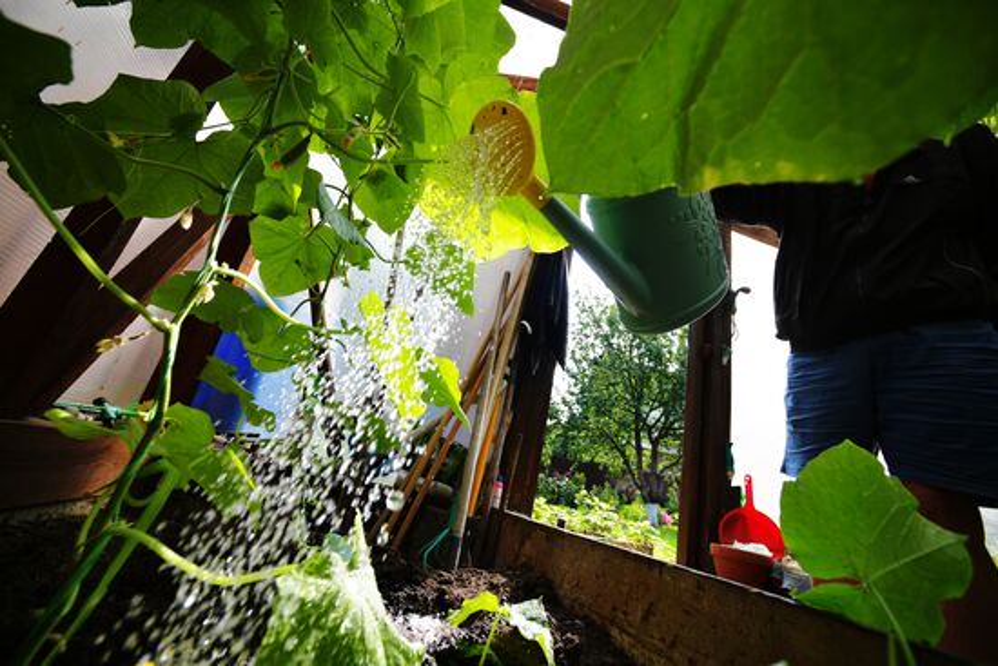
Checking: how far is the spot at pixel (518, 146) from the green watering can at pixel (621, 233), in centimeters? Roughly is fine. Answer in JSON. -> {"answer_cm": 21}
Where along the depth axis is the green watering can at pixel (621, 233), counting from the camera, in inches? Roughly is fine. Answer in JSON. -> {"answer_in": 32}
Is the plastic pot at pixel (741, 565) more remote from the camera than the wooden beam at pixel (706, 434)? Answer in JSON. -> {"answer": false}
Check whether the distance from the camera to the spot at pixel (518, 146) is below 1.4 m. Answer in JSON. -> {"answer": true}
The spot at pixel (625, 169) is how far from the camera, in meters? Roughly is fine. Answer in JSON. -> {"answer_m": 0.38}
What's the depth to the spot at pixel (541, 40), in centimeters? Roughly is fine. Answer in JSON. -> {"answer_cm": 199}
